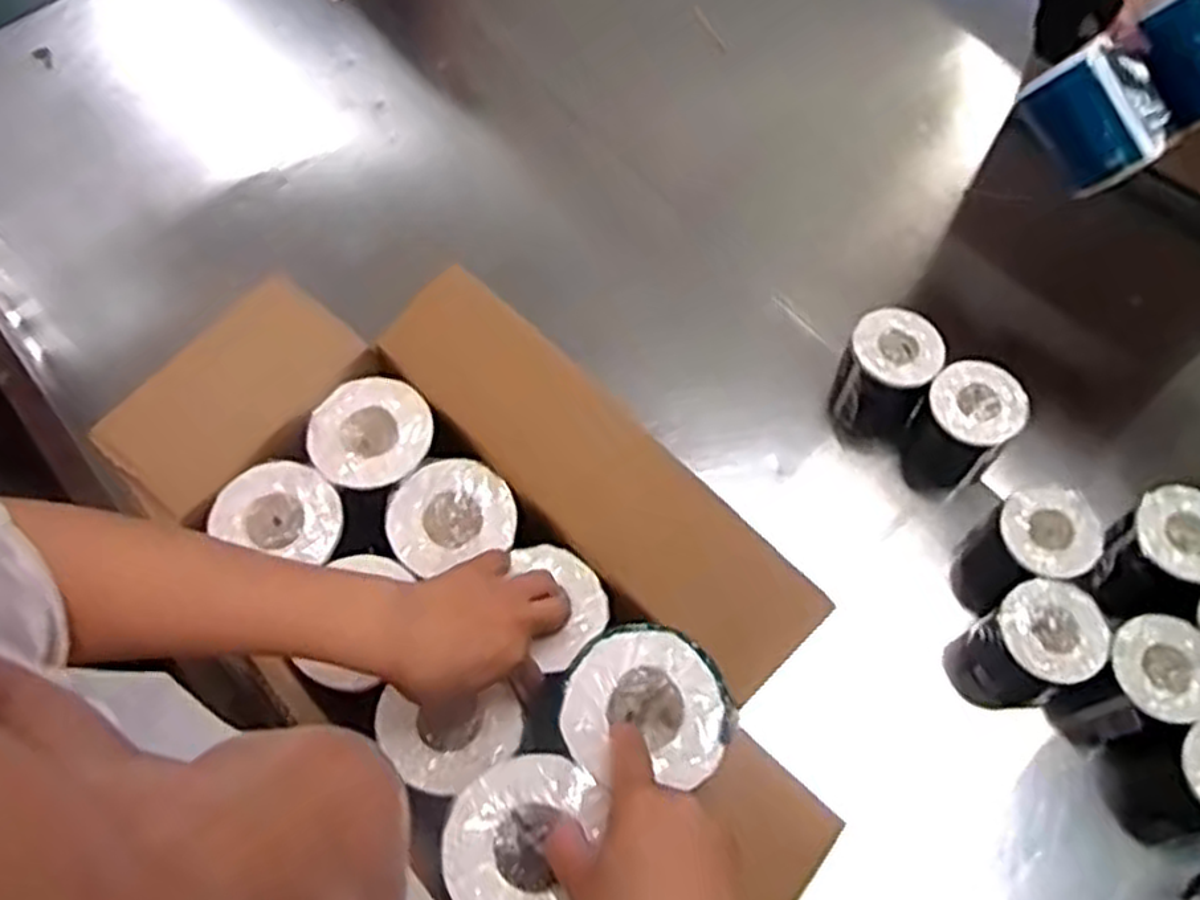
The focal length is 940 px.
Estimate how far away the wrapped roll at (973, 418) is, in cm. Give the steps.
Endpoints: (1007, 370), (906, 483)
Actual size ≈ 16.6 cm
Size in pixels = √((1007 - 906)² + (483 - 370)²) = 152 px
Depth = focal length · actual size / size in pixels = 940 · 16.6 / 152 = 102.7 cm
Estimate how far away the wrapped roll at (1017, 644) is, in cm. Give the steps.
Endpoints: (951, 684), (1100, 609)
Actual size ≈ 16.4 cm
Size in pixels = √((1100 - 951)² + (684 - 609)²) = 167 px
Depth = focal length · actual size / size in pixels = 940 · 16.4 / 167 = 92.3 cm
